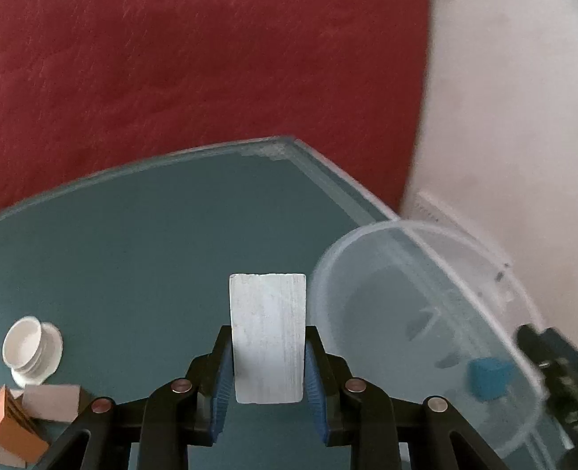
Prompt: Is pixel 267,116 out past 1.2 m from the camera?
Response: no

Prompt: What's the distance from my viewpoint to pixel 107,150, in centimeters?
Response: 43

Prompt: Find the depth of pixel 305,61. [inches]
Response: 20

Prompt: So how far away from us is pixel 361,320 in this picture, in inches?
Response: 8

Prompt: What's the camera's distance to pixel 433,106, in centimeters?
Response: 71

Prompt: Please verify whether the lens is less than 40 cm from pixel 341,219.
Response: yes

